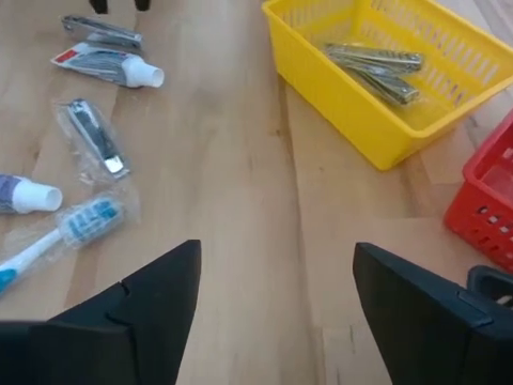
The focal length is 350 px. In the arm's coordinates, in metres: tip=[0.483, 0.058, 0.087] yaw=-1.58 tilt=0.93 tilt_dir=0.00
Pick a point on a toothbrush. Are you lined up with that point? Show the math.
Toothbrush: at (25, 262)
Going straight down, the gripper lands at: (272, 323)
Error right in the image ≈ -0.143 m
Error up in the image ≈ 0.032 m
Image right, in the arm's axes = (cos(yaw), sin(yaw)) = (cos(-1.58), sin(-1.58)) = (-0.009, -1.000)
Image up, in the arm's axes = (-sin(yaw), cos(yaw)) = (1.000, -0.009)
Move = error right * image right + error up * image up = -0.143 * (-0.009, -1.000) + 0.032 * (1.000, -0.009) = (0.033, 0.143) m
Target = tip + move = (0.483, 0.058) + (0.033, 0.143) = (0.516, 0.201) m
Length of the move = sqrt(0.033^2 + 0.143^2) = 0.147 m
Lined up (within 0.02 m)? 0.147 >= 0.02, so no
